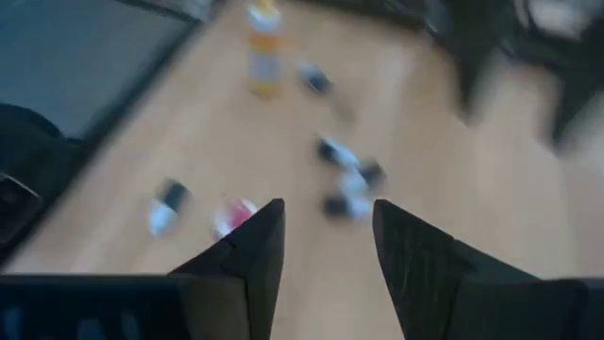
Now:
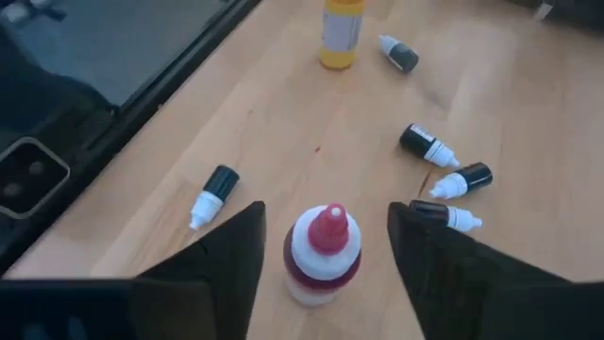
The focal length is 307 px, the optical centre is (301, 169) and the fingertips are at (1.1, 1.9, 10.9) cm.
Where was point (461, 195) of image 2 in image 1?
[360, 188]
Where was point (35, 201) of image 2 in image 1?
[11, 226]
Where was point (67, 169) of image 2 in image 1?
[38, 197]
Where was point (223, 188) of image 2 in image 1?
[175, 201]
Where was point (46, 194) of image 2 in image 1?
[21, 219]
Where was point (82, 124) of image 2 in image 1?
[47, 158]
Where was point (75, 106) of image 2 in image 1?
[41, 143]
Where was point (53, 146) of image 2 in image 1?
[23, 179]
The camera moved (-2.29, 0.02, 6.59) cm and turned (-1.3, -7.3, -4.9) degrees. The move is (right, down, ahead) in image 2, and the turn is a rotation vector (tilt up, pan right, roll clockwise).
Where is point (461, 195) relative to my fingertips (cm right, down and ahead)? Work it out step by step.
Match in image 1: (360, 188)
Lens distortion: small
With the camera's turn undone = (360, 188) rotated by (1.3, 7.3, 4.9) degrees = (400, 188)
Disparity in x = 400 - 461 = -61 px
Pixels from centre = 400 - 301 = 99 px
Depth = (focal length * move right - pixels from centre * move ahead) / disparity = (307 * (-2.29) - 99 * 6.59) / (-61) = (-703.03 - 652.41) / (-61) = -1355.44 / (-61) = 22.2 cm
Right of the camera = (x - centre x) * depth / focal length = (461 - 301) * 22.2 / 307 = 11.6 cm
Down from the camera = (y - centre y) * depth / focal length = (195 - 169) * 22.2 / 307 = 1.9 cm
Offset = (right, down, depth) - fingertips = (11.6, 1.9, 22.2) - (1.1, 1.9, 10.9) = (10.5, 0.0, 11.3) cm
Would the fingertips close on that exact spot? no
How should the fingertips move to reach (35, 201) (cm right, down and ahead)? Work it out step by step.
Match in image 1: (11, 226)
Lens distortion: small
With the camera's turn undone = (11, 226) rotated by (1.3, 7.3, 4.9) degrees = (75, 193)
Disparity in x = 75 - 35 = 40 px
Pixels from centre = 75 - 301 = -226 px
Depth = (focal length * move right - pixels from centre * move ahead) / disparity = (307 * (-2.29) - (-226) * 6.59) / 40 = (-703.03 - (-1489.34)) / 40 = 786.31 / 40 = 19.7 cm
Right of the camera ~ -17.3 cm
Down from the camera ~ 2.1 cm
Offset = (right, down, depth) - fingertips = (-17.3, 2.1, 19.7) - (1.1, 1.9, 10.9) = (-18.4, 0.2, 8.8) cm
Would the fingertips close on that exact spot? no
